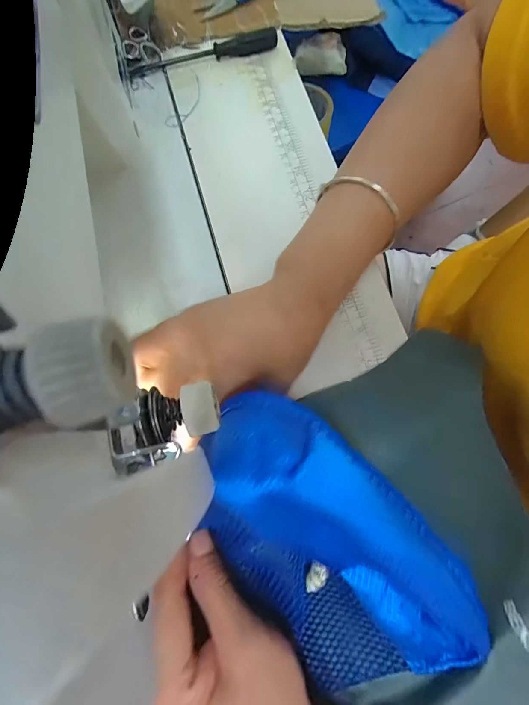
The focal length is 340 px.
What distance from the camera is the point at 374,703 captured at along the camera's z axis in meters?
0.204

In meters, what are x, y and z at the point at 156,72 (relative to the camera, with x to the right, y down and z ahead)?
(-0.104, -0.270, 0.303)

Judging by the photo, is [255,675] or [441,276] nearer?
[255,675]

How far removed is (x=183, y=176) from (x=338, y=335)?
19.2 centimetres

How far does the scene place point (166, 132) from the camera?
0.293 meters

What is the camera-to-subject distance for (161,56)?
30.3cm

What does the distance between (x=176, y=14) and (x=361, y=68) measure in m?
0.382

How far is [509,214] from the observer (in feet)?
1.893

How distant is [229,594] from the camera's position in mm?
183

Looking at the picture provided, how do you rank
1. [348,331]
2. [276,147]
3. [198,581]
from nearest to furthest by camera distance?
[198,581] → [348,331] → [276,147]

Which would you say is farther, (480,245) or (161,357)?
(480,245)

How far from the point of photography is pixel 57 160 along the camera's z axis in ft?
0.890

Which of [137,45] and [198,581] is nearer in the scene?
[198,581]

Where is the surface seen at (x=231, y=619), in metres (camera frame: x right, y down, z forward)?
(-0.017, 0.129, 0.175)

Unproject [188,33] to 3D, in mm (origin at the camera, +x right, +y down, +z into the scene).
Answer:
(-74, -311, 305)

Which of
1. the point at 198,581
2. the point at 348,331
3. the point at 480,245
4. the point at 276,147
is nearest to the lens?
the point at 198,581

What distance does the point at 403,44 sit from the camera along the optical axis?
2.072 feet

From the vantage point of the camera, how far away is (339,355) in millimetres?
260

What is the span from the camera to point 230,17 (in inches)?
12.21

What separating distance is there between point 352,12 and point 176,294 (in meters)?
0.347

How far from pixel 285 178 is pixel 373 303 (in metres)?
0.132

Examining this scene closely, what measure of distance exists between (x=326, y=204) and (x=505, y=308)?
136 millimetres

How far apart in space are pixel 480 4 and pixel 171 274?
0.880 metres
